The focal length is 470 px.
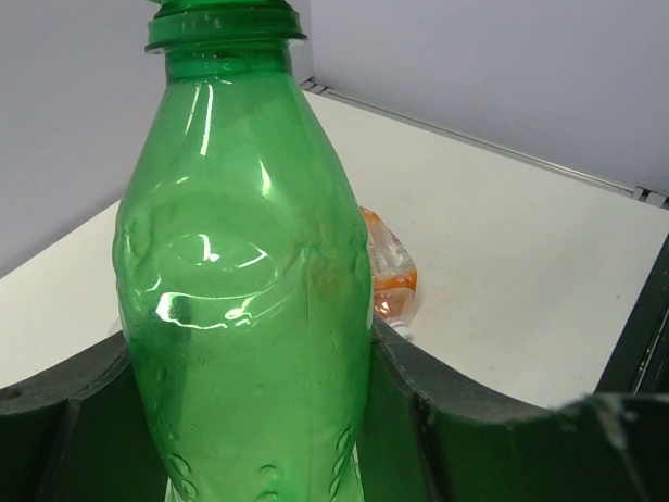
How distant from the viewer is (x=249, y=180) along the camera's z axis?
8.2 centimetres

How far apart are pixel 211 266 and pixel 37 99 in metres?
0.656

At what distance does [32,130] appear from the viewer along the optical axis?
1.941ft

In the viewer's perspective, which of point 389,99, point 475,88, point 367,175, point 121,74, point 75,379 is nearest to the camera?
point 75,379

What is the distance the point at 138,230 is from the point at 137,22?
0.705 meters

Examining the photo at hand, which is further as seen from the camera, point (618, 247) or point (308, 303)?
point (618, 247)

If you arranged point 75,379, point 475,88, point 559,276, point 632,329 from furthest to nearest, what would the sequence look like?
1. point 475,88
2. point 559,276
3. point 632,329
4. point 75,379

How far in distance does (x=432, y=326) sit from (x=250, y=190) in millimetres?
516

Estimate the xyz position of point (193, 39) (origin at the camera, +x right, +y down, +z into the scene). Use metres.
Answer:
(-0.025, -0.037, 0.080)

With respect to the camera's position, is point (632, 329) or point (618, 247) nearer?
point (632, 329)

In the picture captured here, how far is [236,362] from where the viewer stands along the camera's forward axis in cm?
8.8

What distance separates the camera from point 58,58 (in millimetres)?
580

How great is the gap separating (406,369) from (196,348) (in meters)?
0.039

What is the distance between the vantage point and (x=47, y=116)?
601 mm

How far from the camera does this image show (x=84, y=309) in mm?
591

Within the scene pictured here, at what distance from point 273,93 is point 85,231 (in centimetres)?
71.5

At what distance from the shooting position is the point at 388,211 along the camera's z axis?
71.2 centimetres

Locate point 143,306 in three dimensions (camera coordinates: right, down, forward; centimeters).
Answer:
(-3.4, 1.0, 8.1)

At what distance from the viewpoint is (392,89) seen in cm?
94.6

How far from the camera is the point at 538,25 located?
2.379 ft

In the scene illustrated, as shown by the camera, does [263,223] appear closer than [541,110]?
Yes

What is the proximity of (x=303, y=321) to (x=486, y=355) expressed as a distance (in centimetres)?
50.4

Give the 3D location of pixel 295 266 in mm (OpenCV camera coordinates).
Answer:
(-7, 3, 82)
